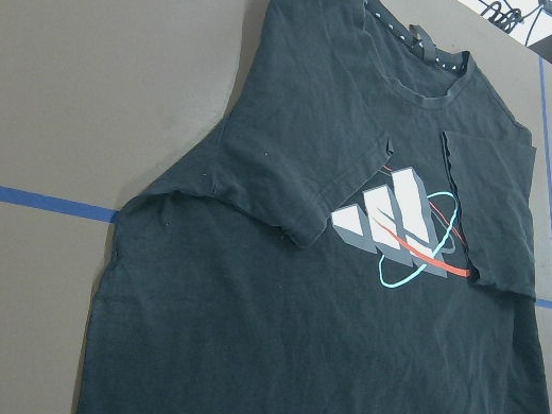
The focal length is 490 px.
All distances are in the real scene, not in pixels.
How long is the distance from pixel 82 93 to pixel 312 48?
24.1 cm

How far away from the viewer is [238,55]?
463 mm

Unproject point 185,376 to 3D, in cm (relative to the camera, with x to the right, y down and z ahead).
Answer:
(-6.7, 12.5, 36.3)

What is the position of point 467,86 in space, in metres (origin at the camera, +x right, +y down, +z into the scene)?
(0.250, -0.157, 0.640)

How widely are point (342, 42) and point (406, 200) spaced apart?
0.600ft

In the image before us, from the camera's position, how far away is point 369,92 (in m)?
0.54

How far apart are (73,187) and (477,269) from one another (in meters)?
0.44

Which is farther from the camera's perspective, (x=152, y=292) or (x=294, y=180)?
(x=294, y=180)

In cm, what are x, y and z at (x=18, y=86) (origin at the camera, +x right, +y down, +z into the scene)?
(-17.7, -8.3, 35.3)

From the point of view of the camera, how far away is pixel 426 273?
0.52m

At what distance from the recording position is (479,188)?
603mm

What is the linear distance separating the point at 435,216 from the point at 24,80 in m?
0.42

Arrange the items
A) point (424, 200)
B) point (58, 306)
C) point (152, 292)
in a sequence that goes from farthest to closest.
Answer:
1. point (424, 200)
2. point (152, 292)
3. point (58, 306)

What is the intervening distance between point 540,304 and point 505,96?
29.6 centimetres

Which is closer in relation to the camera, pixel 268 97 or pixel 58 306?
pixel 58 306

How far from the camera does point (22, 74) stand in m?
0.36

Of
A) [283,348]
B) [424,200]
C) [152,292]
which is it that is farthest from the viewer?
[424,200]

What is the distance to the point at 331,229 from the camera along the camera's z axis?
0.47 m

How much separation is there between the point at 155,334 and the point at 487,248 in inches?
16.09

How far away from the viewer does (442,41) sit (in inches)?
25.27

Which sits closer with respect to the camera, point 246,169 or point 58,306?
point 58,306

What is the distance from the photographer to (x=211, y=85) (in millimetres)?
440

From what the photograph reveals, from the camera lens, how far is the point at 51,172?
13.80 inches
